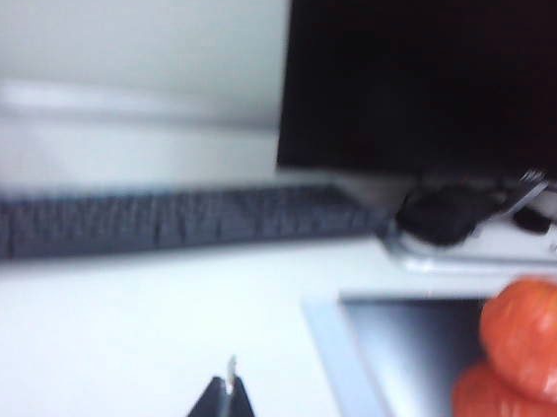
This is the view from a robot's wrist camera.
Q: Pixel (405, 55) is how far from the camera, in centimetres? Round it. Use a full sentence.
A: The distance from the camera to pixel (405, 55) is 40 cm.
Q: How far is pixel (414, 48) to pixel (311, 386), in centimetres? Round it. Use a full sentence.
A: A string stretched from pixel (414, 48) to pixel (311, 386) would measure 29 cm.
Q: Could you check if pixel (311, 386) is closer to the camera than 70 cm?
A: Yes
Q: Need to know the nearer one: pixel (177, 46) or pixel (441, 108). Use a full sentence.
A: When pixel (177, 46) and pixel (441, 108) are compared by distance to the camera, the closer is pixel (441, 108).
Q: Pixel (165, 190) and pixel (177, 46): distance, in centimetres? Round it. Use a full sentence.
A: The straight-line distance between pixel (165, 190) and pixel (177, 46) is 19 cm.
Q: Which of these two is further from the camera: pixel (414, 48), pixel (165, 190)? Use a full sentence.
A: Given pixel (414, 48) and pixel (165, 190), the farther one from the lens is pixel (165, 190).
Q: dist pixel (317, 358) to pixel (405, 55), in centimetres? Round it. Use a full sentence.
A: The estimated distance from pixel (405, 55) to pixel (317, 358) is 27 cm.
